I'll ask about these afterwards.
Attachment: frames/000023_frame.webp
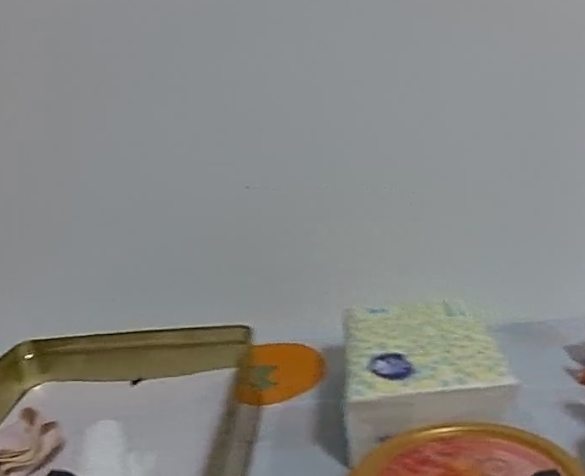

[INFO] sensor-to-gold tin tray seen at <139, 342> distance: 368 millimeters.
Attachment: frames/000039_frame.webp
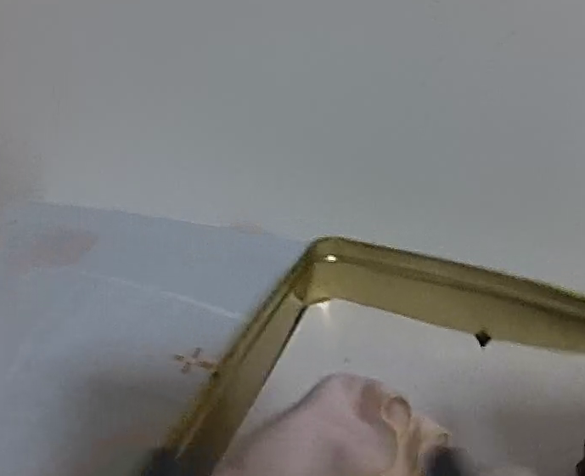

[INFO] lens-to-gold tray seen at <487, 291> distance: 253 millimeters.
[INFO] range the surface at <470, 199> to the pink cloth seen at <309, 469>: 213 millimeters.
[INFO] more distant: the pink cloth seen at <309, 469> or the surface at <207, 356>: The surface at <207, 356>.
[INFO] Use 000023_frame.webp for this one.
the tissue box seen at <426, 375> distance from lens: 255 millimeters.
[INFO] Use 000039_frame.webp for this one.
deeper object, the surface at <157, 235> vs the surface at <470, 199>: The surface at <157, 235>.
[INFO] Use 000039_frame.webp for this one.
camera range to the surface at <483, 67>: 276 millimeters.
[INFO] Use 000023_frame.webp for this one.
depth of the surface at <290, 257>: 432 millimeters.
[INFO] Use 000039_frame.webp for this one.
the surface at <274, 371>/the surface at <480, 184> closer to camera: The surface at <274, 371>.
